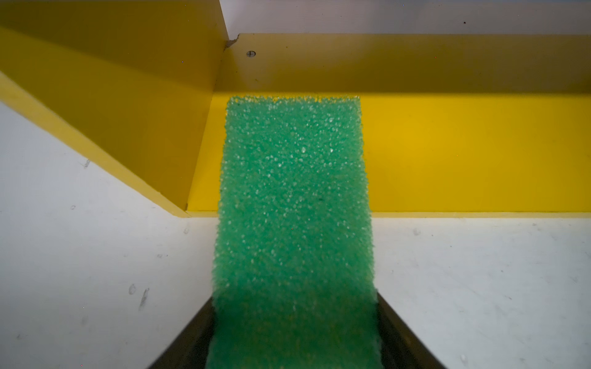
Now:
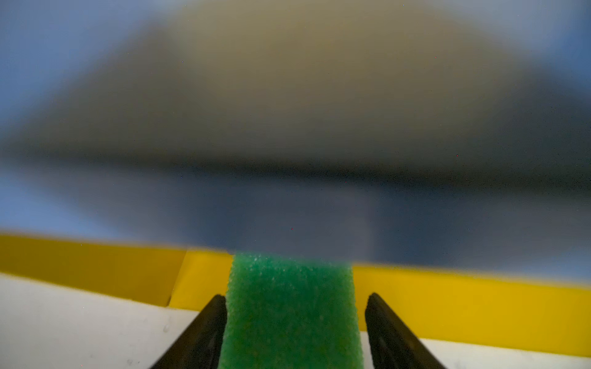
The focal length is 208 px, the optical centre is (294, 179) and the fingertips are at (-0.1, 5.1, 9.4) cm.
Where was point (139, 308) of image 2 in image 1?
[160, 218]
